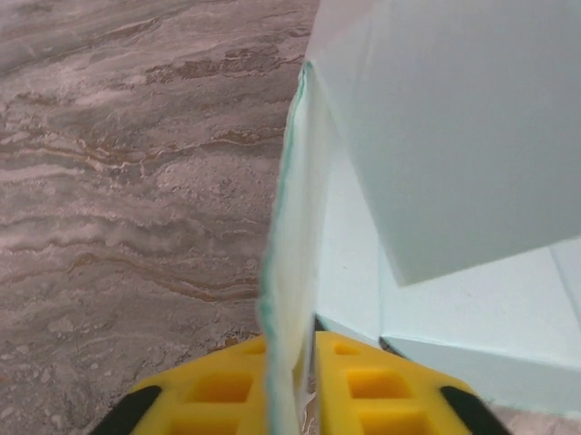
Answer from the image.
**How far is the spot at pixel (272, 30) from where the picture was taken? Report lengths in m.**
It's 0.350 m away.

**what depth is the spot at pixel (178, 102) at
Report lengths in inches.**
That's 10.4 in.

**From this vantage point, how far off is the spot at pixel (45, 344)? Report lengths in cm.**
15.1 cm, roughly.

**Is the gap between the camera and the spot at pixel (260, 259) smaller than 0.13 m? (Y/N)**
N

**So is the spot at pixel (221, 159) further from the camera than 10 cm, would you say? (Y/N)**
Y

